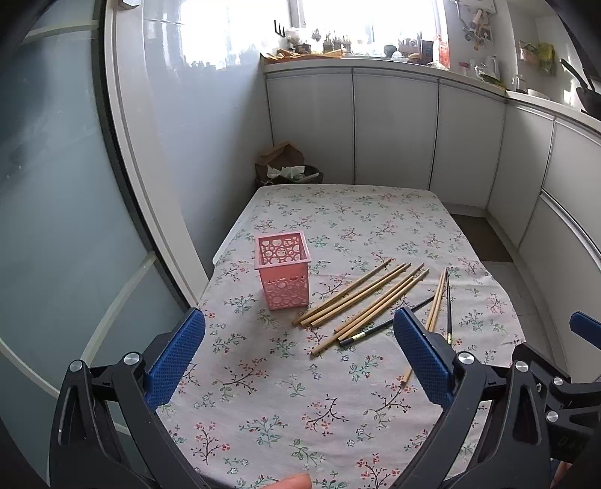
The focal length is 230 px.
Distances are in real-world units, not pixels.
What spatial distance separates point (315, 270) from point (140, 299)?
312 millimetres

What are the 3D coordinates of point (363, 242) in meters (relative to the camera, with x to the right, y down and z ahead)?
(0.136, -0.010, 0.495)

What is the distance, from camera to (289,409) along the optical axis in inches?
9.45

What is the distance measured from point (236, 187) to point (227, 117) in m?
0.251

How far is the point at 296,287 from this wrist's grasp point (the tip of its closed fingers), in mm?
218

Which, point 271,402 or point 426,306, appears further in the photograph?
point 426,306

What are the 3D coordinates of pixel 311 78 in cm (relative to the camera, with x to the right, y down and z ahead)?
(5.0, -74.7, 83.5)

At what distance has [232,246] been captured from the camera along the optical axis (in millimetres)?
507

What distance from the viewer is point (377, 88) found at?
2.636 feet

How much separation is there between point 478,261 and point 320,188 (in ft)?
1.637

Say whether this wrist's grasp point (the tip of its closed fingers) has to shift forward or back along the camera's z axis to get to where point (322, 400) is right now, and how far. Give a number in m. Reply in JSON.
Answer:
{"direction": "forward", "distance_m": 0.117}

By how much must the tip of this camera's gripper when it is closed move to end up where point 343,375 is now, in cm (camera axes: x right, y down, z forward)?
(5.8, 13.7, 14.3)

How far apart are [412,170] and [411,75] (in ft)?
1.546

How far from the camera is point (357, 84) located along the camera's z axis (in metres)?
0.813

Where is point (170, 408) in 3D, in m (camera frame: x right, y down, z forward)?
(-0.181, 0.223, 0.226)

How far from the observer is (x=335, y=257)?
464 millimetres

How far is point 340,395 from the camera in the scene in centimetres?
25.1

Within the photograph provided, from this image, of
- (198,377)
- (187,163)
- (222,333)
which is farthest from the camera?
(187,163)

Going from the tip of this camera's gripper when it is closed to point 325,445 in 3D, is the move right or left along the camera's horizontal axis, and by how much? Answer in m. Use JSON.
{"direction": "right", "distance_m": 0.029}

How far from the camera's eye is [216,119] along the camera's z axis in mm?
594

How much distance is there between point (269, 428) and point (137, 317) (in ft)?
0.774

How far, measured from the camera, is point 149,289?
293mm

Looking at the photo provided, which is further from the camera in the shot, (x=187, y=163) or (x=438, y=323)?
(x=187, y=163)

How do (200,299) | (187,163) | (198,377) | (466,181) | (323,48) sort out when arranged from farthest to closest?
1. (323,48)
2. (466,181)
3. (187,163)
4. (200,299)
5. (198,377)

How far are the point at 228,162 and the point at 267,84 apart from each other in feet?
1.697

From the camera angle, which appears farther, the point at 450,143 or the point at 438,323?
the point at 450,143

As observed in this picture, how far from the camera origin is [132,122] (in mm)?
211
